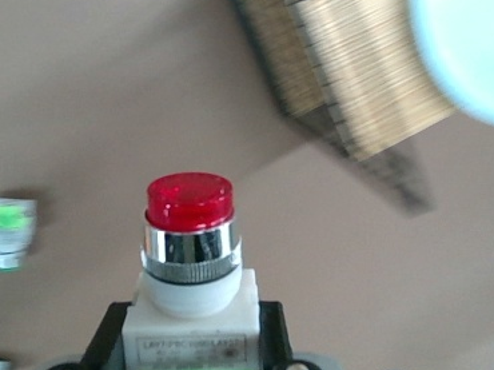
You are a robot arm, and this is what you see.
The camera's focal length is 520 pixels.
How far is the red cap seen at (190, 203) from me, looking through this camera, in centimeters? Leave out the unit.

13.6

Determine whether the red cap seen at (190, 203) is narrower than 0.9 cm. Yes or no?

No.

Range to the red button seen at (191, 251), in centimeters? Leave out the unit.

13.6

